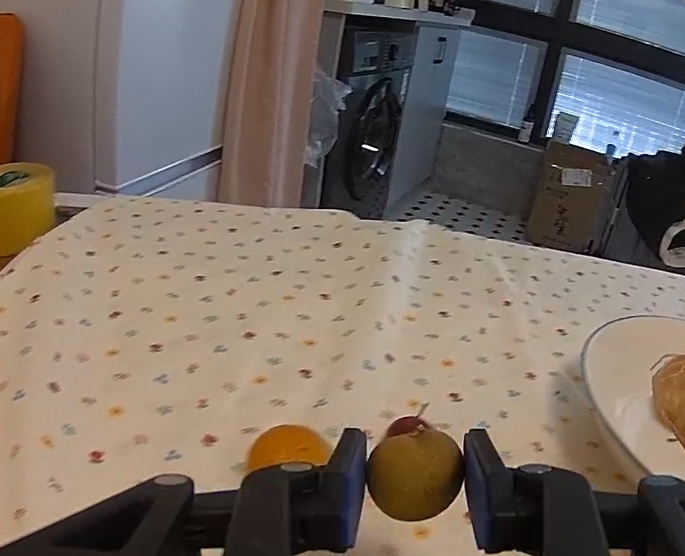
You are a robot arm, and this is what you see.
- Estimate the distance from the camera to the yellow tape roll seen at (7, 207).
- around 38.6 cm
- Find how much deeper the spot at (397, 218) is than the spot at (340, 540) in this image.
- around 235.6 cm
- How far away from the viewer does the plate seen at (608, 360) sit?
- around 31.5 cm
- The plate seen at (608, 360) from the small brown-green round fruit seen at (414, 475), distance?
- around 23.6 cm
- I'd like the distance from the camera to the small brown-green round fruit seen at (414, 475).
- around 12.6 cm
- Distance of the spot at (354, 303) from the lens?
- around 38.9 cm
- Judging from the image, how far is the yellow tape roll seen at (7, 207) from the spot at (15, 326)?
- around 13.5 cm
